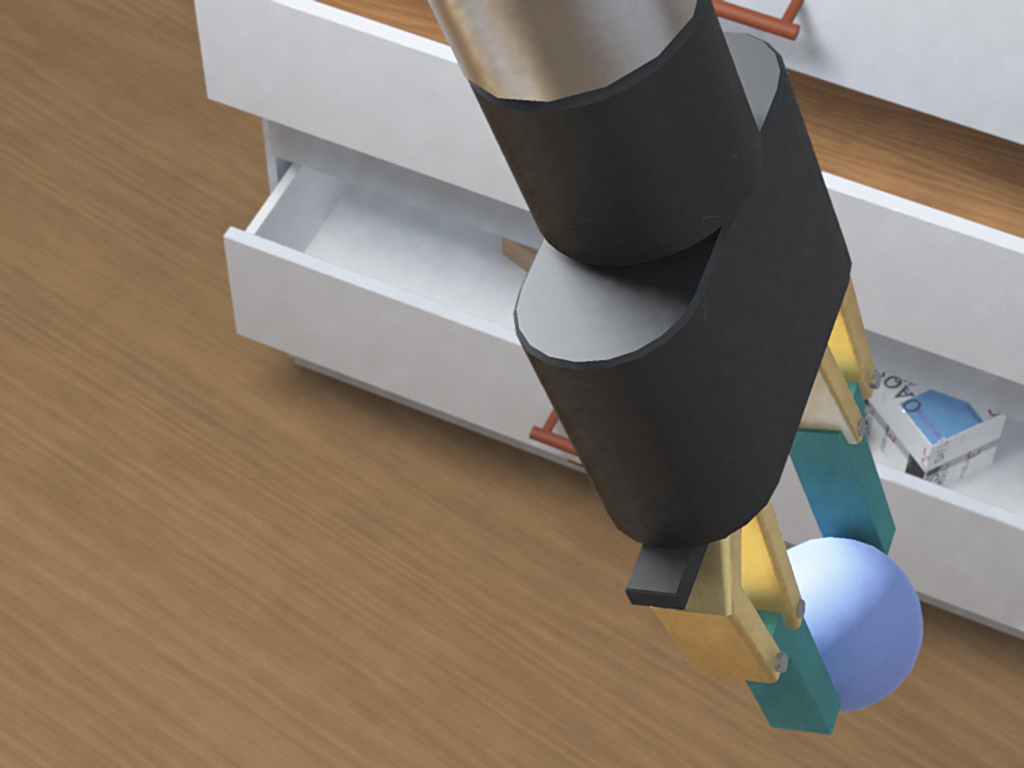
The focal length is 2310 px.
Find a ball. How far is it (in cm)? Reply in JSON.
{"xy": [858, 617], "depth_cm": 56.8}
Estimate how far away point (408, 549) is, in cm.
201.0
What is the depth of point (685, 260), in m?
0.462
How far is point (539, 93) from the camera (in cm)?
43.0
